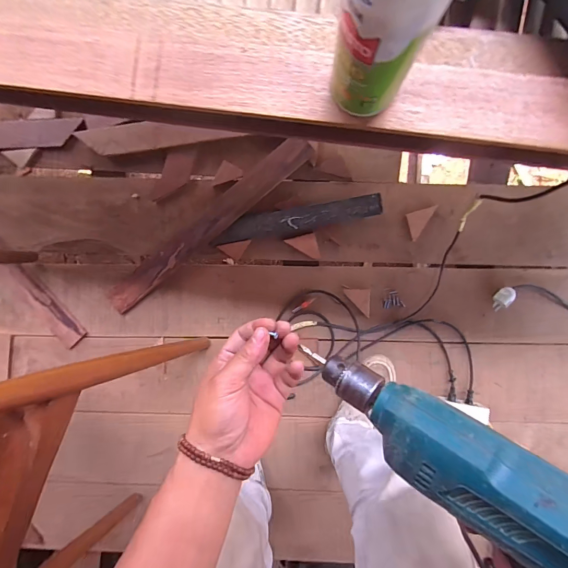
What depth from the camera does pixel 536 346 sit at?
888 millimetres

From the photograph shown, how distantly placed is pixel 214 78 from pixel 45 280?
2.620 ft

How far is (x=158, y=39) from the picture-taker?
35.7 cm

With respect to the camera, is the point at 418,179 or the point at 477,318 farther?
the point at 418,179

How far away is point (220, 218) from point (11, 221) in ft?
1.763

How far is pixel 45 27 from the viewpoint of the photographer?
0.369m

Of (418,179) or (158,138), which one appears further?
(418,179)

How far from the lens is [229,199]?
84.9 cm

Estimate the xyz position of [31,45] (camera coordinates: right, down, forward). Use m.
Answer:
(-0.257, -0.243, 0.367)

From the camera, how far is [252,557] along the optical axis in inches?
17.45

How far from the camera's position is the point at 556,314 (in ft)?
2.857

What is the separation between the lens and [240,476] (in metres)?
0.301

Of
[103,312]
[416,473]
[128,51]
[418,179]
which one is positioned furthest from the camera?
[418,179]

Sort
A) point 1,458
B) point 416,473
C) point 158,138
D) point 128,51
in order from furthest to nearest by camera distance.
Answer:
point 158,138 > point 1,458 > point 128,51 > point 416,473

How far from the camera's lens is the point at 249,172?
0.845 m

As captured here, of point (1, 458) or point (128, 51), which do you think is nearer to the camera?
point (128, 51)

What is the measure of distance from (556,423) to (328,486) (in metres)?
0.584

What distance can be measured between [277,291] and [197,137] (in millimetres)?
406

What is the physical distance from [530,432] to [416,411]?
0.851m

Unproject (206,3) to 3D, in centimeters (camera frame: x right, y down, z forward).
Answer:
(-7.8, -28.3, 36.4)

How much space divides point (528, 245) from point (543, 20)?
0.634 m

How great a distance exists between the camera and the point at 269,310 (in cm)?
90.1

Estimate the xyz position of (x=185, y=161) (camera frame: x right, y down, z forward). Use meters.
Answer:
(-0.233, -0.289, 0.852)
